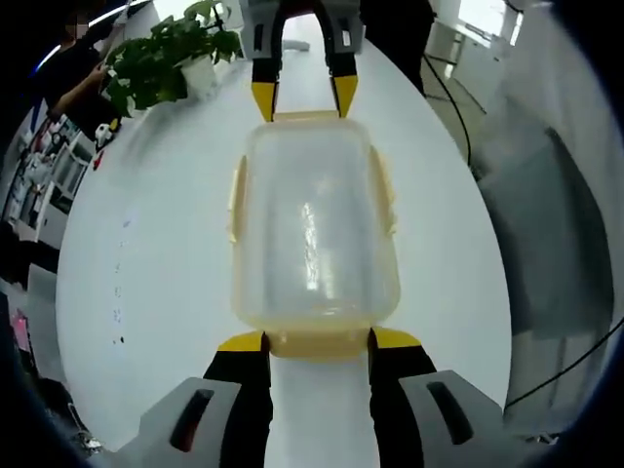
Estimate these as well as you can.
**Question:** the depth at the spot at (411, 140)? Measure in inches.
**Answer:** 11.0 inches

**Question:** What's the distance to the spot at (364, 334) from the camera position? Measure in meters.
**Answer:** 0.107 meters

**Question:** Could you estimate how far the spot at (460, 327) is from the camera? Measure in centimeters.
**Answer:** 18.1 centimeters

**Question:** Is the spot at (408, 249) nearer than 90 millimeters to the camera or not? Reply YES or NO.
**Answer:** NO

